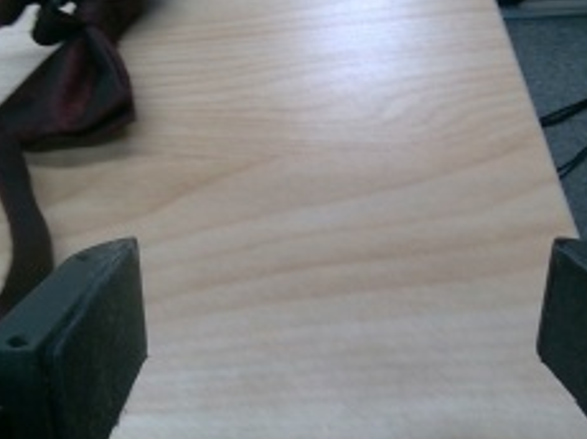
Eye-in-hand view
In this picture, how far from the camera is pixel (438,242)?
16.2 centimetres
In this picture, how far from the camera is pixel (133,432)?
13.7 centimetres
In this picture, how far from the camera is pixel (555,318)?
9.2 centimetres
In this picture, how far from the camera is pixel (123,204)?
18.1 centimetres
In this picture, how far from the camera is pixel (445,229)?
16.4 centimetres
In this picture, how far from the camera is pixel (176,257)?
16.7 centimetres
